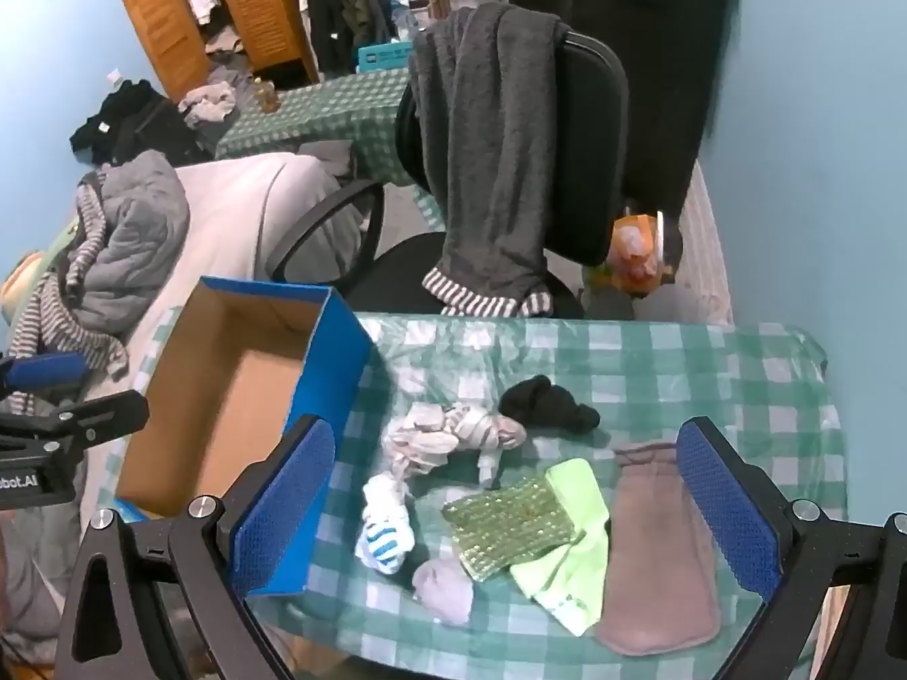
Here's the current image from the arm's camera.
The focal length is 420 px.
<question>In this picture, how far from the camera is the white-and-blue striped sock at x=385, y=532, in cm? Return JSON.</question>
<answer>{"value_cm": 31.5}</answer>
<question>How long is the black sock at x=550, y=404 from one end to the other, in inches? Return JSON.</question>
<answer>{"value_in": 3.4}</answer>
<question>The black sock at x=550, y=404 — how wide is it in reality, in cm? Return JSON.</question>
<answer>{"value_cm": 4.9}</answer>
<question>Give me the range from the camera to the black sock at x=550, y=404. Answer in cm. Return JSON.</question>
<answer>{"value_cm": 38.4}</answer>
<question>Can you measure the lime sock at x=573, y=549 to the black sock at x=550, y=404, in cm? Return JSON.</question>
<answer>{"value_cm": 14.0}</answer>
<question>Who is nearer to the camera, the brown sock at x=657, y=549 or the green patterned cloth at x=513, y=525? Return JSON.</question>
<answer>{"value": "brown sock"}</answer>
